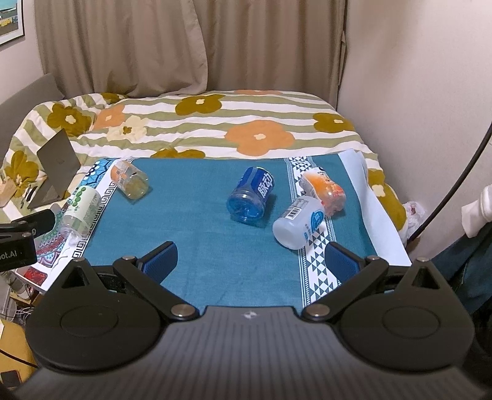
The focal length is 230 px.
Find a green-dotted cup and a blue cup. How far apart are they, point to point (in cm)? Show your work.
Green-dotted cup: at (81, 212), depth: about 34.5 cm
Blue cup: at (251, 195), depth: about 37.4 cm
Gap across the image: about 32.1 cm
Depth gap = 37.4 - 34.5 = 2.9 cm
Distance = sqrt(gap across the image^2 + depth gap^2) = sqrt(32.1^2 + 2.9^2) = 32.2 cm
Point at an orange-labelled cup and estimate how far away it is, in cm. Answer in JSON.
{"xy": [129, 180], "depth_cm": 41.1}
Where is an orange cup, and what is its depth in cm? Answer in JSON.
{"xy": [323, 189], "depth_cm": 39.6}
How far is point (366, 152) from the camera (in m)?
0.828
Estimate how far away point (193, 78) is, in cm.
135.4
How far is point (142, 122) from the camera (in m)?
1.116
